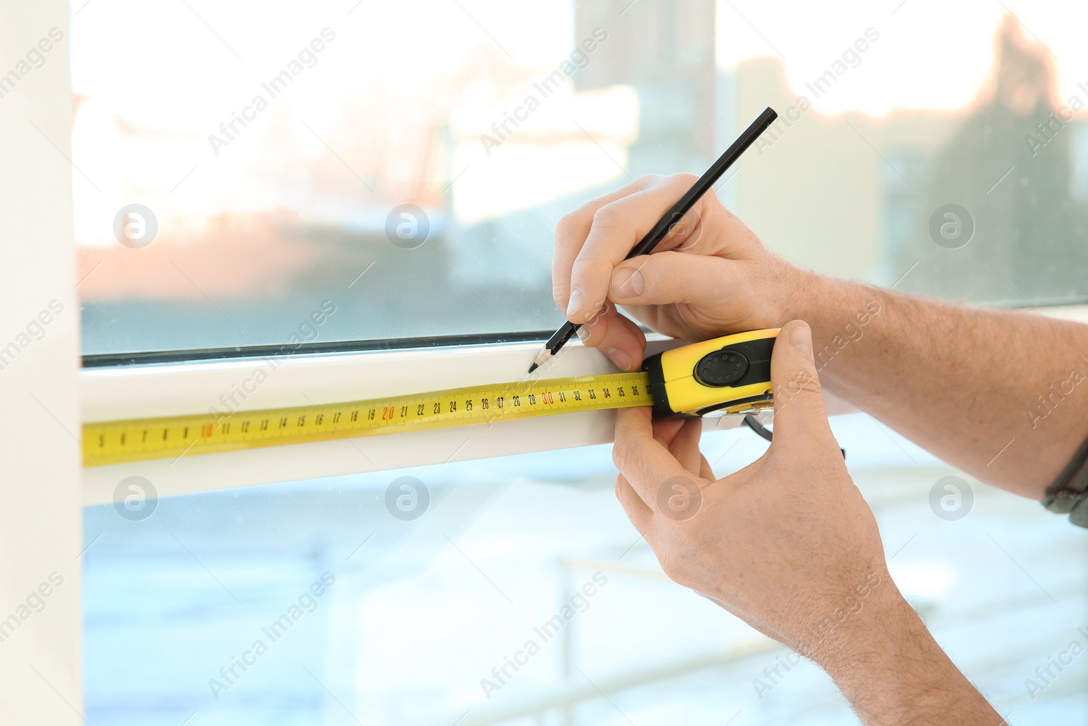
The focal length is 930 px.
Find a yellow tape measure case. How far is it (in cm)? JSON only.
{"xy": [712, 375], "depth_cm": 49.2}
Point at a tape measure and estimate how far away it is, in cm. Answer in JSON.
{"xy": [464, 406], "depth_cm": 48.0}
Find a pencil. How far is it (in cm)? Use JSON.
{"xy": [670, 220], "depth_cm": 50.1}
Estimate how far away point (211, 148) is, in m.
0.510
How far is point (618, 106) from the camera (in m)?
0.650
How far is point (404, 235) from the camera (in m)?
0.577
